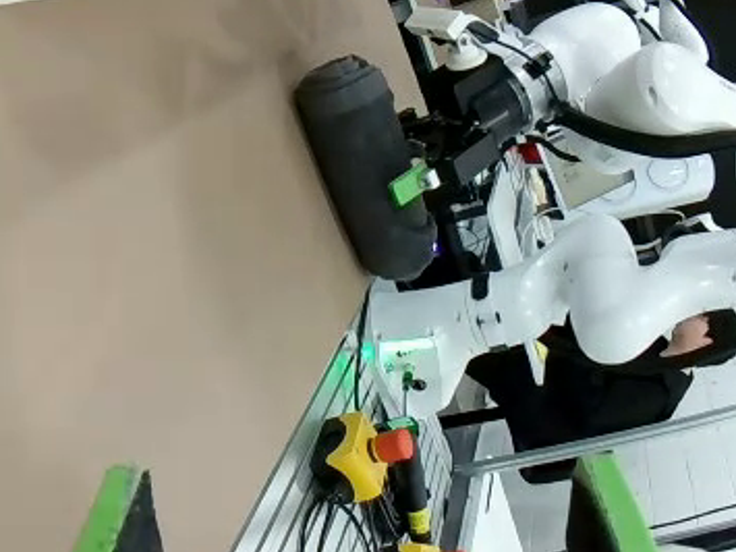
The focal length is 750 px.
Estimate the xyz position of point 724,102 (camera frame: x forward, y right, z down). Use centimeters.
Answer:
(63.4, 33.2, -16.0)

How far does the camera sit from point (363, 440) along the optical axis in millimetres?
837

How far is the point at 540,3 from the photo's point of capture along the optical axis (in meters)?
4.383

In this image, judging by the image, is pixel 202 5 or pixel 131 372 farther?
pixel 202 5

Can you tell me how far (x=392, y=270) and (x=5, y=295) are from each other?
43.7 cm

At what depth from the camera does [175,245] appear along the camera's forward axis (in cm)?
42.1

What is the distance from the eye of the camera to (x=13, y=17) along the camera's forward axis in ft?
1.071

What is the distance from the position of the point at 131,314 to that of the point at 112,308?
0.014 meters

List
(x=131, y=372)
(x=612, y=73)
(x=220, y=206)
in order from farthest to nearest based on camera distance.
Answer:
(x=612, y=73) > (x=220, y=206) > (x=131, y=372)

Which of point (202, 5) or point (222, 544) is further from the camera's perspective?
point (202, 5)

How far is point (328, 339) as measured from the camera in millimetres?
593

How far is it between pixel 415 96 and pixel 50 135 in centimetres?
81.7

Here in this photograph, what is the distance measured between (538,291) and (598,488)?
903mm

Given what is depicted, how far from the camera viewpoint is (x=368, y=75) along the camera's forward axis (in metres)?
0.633

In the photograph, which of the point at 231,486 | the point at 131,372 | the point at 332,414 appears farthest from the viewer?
the point at 332,414

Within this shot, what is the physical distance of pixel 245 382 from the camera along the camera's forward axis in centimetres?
46.0

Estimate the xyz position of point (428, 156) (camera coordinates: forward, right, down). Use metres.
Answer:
(0.665, 0.054, -0.106)

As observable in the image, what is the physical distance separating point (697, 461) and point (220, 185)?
3.188 m

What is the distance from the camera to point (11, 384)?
281 millimetres

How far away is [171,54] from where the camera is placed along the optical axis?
46.4 cm

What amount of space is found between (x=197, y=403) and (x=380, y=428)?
2.012 feet

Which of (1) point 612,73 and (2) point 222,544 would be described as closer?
(2) point 222,544

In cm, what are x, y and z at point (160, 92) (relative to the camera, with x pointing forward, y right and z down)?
(44.3, -12.8, -11.3)
